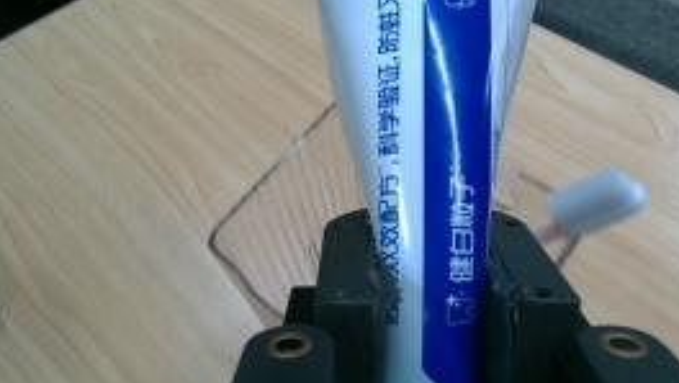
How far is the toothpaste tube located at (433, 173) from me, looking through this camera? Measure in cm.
8.3cm
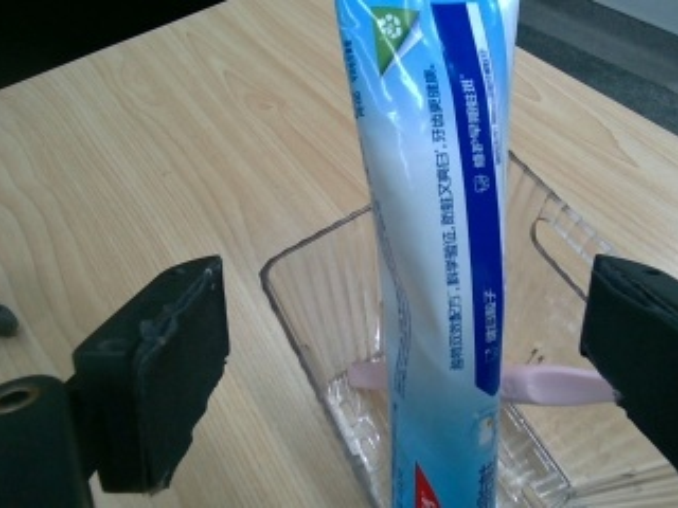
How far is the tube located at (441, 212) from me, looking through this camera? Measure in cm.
12.0cm
